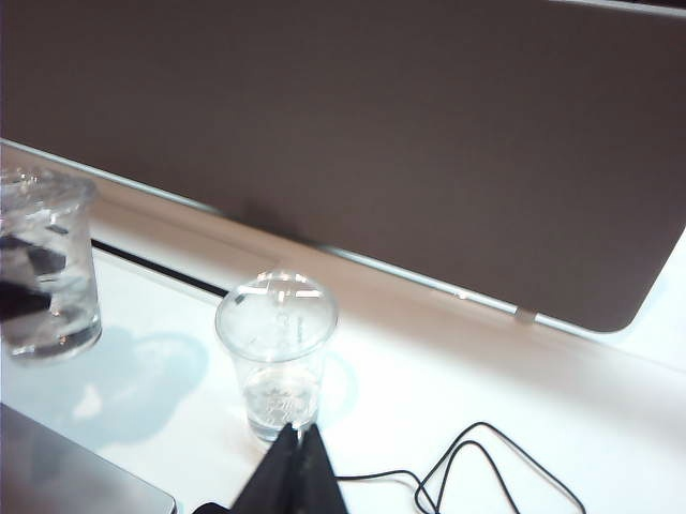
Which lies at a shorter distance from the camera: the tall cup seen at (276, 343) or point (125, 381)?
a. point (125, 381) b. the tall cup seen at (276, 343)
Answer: b
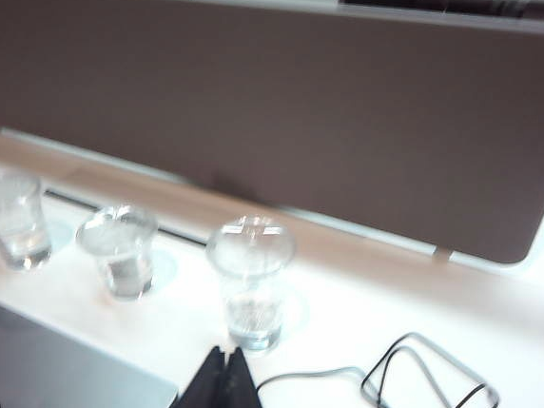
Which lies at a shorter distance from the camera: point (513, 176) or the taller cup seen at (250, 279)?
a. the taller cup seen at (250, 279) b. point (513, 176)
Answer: a
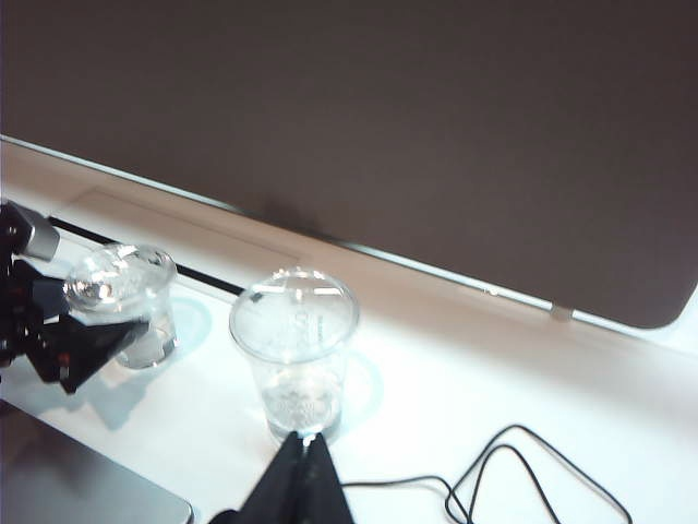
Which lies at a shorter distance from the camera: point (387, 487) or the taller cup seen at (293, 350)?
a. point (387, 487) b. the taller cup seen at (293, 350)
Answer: b
